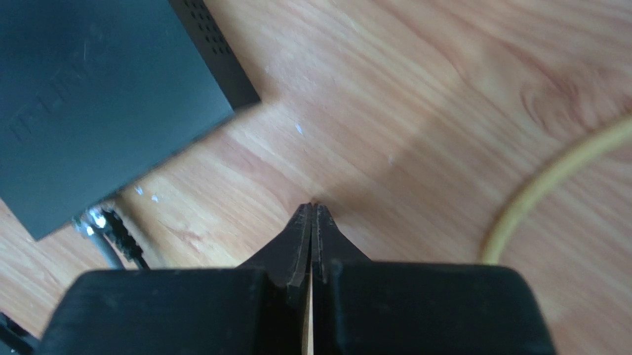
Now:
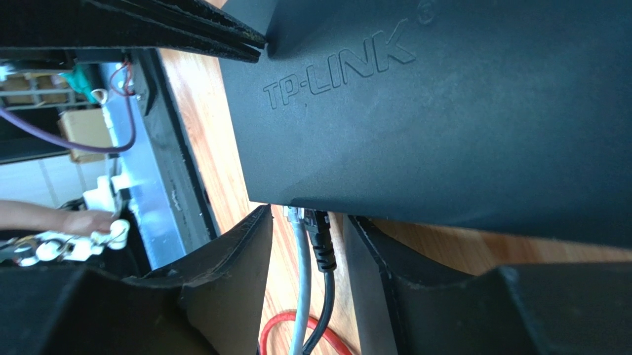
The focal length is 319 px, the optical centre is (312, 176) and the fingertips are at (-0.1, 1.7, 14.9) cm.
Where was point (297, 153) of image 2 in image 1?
[62, 165]
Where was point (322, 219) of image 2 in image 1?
[112, 217]
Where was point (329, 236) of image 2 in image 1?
[124, 229]
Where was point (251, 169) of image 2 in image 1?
[27, 211]
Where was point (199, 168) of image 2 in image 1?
out of view
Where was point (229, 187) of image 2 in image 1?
[25, 278]
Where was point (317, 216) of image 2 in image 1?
[105, 215]
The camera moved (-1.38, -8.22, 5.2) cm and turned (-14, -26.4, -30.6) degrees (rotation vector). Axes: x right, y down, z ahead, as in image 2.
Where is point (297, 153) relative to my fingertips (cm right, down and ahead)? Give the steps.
Match in image 1: (62, 165)
Lens distortion: small
With the camera's turn undone = (62, 165) rotated by (14, 26.4, 30.6) degrees = (284, 20)
Shift in y = 20 - 153 = -133 px
Pixels from centre = 20 - 176 = -156 px
Depth = (focal length * move down - pixels from centre * move ahead) / shift = (319 * (-8.22) - (-156) * 5.2) / (-133) = (-2622.18 - (-811.2)) / (-133) = -1810.98 / (-133) = 13.6 cm
Right of the camera = (x - centre x) * depth / focal length = (297 - 312) * 13.6 / 319 = -0.6 cm
Down from the camera = (y - centre y) * depth / focal length = (153 - 176) * 13.6 / 319 = -1.0 cm
From the fingertips = (right, down, depth) - fingertips = (-0.6, -1.0, 13.6) - (-0.1, 1.7, 14.9) = (-0.5, -2.7, -1.3) cm
Between the fingers? no
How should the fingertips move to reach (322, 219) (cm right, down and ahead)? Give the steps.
Match in image 1: (112, 217)
Lens distortion: small
With the camera's turn undone = (112, 217) rotated by (14, 26.4, 30.6) degrees = (297, 82)
Shift in y = 82 - 219 = -137 px
Pixels from centre = 82 - 176 = -94 px
Depth = (focal length * move down - pixels from centre * move ahead) / shift = (319 * (-8.22) - (-94) * 5.2) / (-137) = (-2622.18 - (-488.8)) / (-137) = -2133.38 / (-137) = 15.6 cm
Right of the camera = (x - centre x) * depth / focal length = (322 - 312) * 15.6 / 319 = 0.5 cm
Down from the camera = (y - centre y) * depth / focal length = (219 - 176) * 15.6 / 319 = 2.1 cm
From the fingertips = (right, down, depth) - fingertips = (0.5, 2.1, 15.6) - (-0.1, 1.7, 14.9) = (0.6, 0.4, 0.7) cm
Between the fingers? yes
